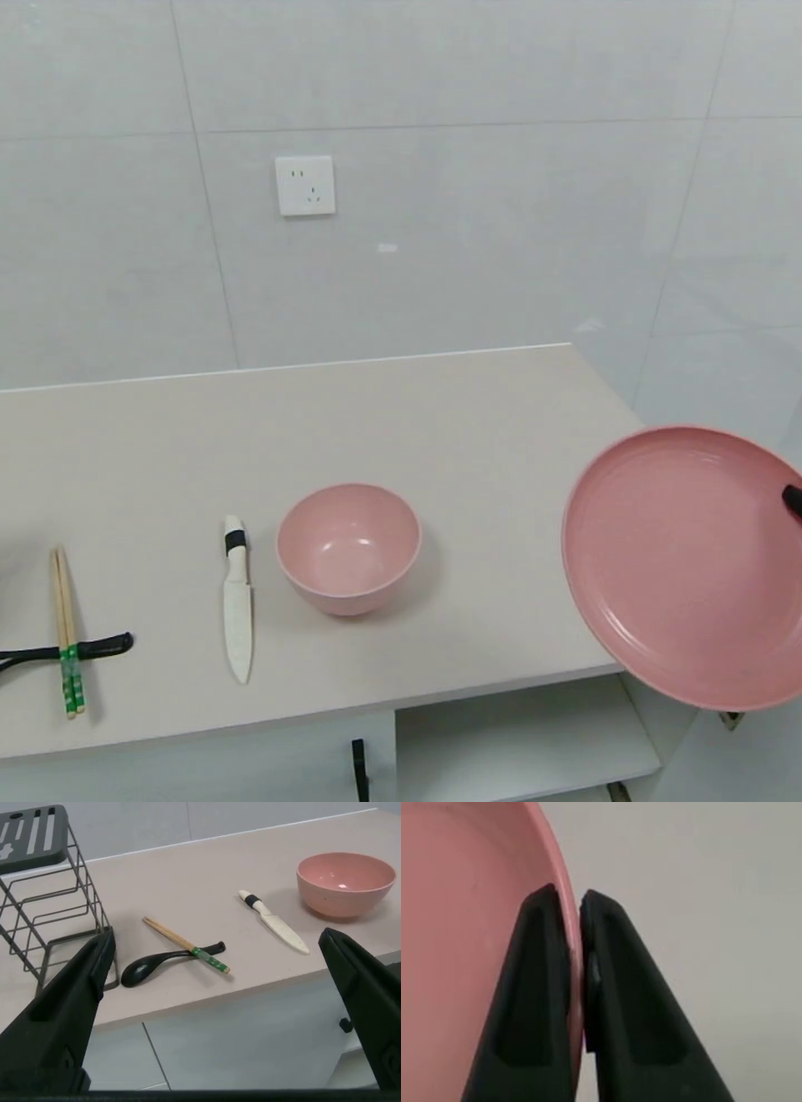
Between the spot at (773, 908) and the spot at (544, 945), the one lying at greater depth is the spot at (773, 908).
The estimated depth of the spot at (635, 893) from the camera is 461 mm.
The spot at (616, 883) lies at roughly 472 mm from the camera.
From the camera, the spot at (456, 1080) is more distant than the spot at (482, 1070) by 63 mm.
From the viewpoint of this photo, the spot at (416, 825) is 152 mm away.
